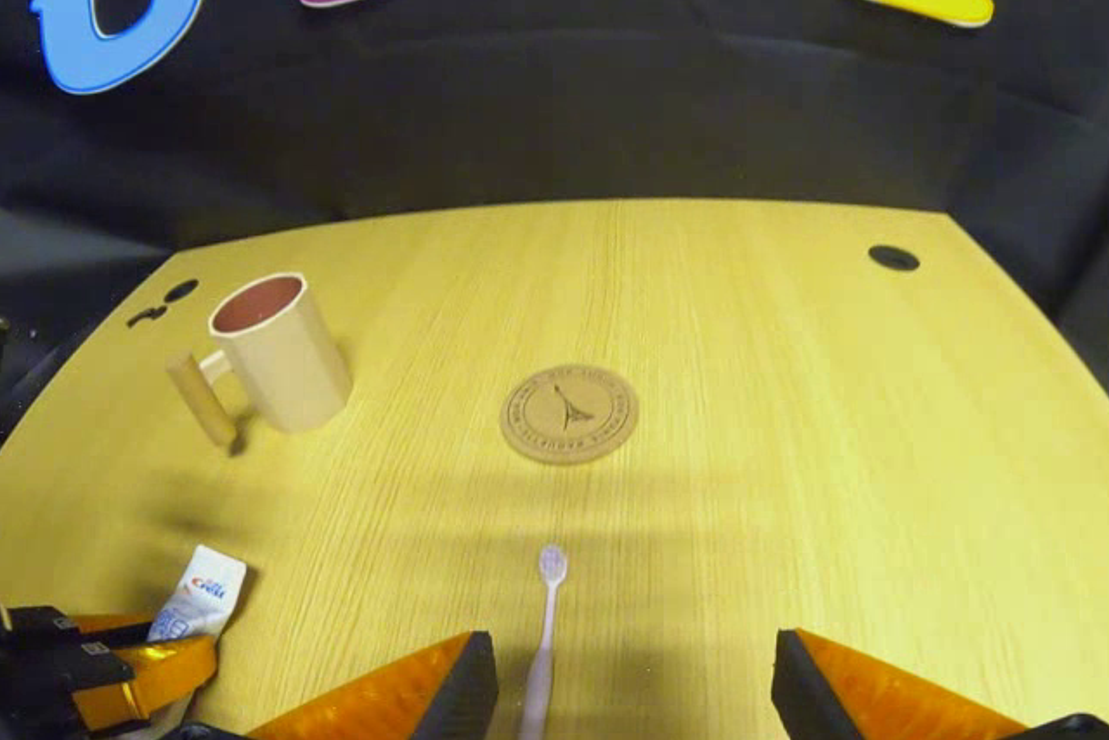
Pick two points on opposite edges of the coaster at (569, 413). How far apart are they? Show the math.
Physical size: about 9.3 cm
Edges: (499, 415), (638, 415)
Size in pixels = 638 - 499 = 139 px
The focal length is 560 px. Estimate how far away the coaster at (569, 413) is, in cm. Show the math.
Distance = focal length * physical size / size in pixels = 560 * 9.3 / 139 = 37.5 cm
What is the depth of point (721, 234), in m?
0.556
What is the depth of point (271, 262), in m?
0.566
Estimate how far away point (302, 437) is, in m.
0.358
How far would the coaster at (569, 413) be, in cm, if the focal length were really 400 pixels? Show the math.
Distance = focal length * physical size / size in pixels = 400 * 9.3 / 139 = 26.8 cm
